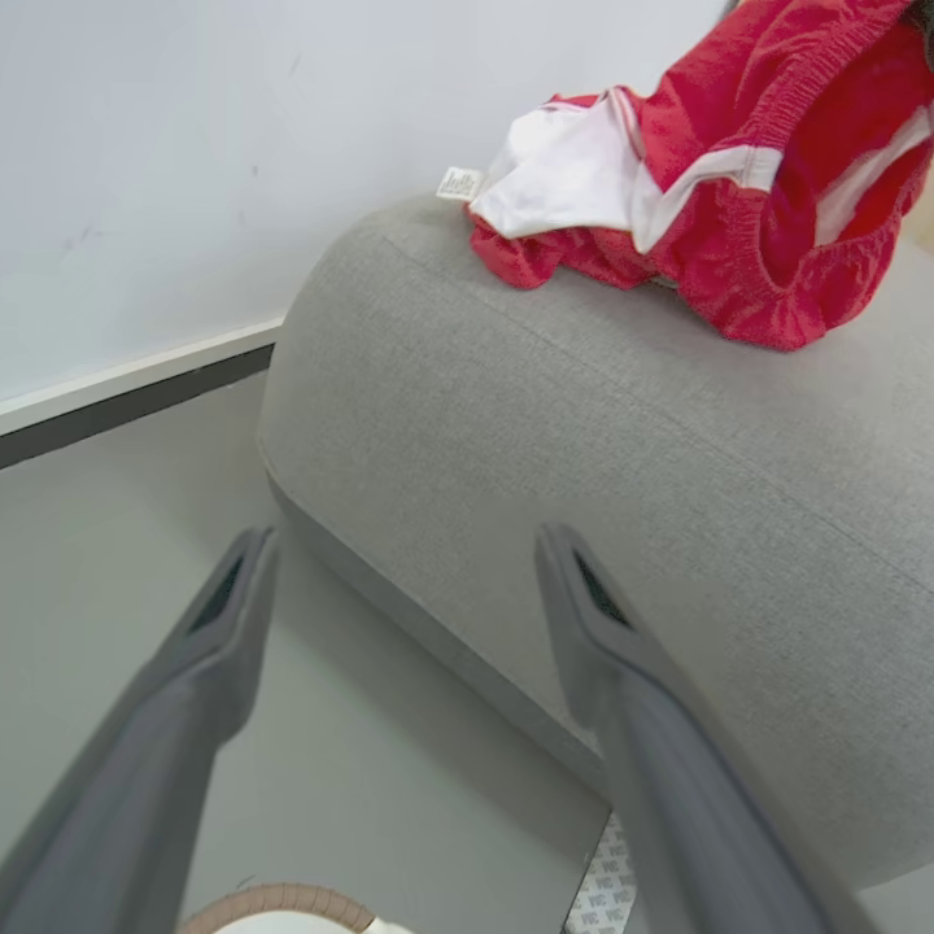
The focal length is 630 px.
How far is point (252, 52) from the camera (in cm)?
53.6
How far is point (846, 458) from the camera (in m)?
0.349
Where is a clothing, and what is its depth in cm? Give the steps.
Position in the image: (729, 183)
Edge pixels: (549, 103), (919, 193)
Size in pixels = √((919 − 549)² + (193 − 103)²) = 381 px
Actual size ≈ 22.0 cm
Distance = focal length × actual size ÷ size in pixels = 630 × 22.0 ÷ 381 = 36.4 cm
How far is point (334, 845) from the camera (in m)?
0.441
